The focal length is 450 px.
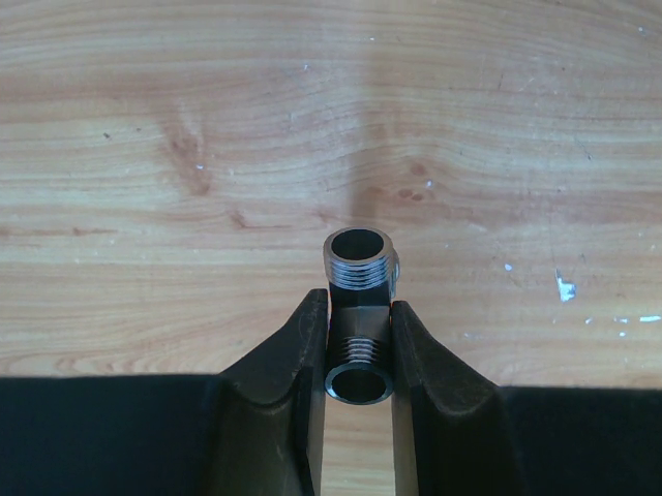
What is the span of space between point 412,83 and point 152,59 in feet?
0.311

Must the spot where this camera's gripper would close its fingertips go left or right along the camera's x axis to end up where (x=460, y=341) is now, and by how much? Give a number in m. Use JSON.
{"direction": "right", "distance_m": 0.051}

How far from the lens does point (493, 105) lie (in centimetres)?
15.6

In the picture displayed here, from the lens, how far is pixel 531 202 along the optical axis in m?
0.171

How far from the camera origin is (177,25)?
0.527 ft

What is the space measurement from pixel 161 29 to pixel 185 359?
0.512 ft

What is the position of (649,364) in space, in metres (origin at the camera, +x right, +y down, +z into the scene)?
(0.151, 0.055, 0.198)

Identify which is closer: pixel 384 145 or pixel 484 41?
pixel 484 41

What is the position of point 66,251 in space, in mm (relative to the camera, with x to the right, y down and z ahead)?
(-122, 2, 215)

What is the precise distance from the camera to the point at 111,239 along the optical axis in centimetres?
20.8

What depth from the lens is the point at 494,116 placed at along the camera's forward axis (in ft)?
0.519

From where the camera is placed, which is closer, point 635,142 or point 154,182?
point 635,142

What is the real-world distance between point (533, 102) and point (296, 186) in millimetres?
94

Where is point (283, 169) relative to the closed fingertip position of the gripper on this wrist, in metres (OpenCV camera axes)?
(-0.029, -0.051, 0.031)

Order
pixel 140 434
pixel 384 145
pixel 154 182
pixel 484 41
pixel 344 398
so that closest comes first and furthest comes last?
1. pixel 140 434
2. pixel 344 398
3. pixel 484 41
4. pixel 384 145
5. pixel 154 182

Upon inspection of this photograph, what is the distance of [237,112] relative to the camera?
17.2 cm

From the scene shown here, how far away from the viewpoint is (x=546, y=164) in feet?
0.535

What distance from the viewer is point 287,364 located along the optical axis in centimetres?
8.9

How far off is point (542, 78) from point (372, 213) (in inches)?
3.12

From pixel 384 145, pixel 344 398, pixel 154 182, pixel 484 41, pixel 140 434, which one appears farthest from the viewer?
pixel 154 182

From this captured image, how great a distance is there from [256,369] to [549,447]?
0.063 meters

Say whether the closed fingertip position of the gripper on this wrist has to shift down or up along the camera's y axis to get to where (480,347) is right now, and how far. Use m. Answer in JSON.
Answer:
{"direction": "down", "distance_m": 0.028}

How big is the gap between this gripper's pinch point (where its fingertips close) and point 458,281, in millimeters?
63

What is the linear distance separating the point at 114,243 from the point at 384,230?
12.3cm

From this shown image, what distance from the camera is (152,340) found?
0.770 ft

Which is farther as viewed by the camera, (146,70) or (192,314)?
(192,314)

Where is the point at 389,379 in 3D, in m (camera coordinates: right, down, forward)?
(0.016, 0.036, 0.119)
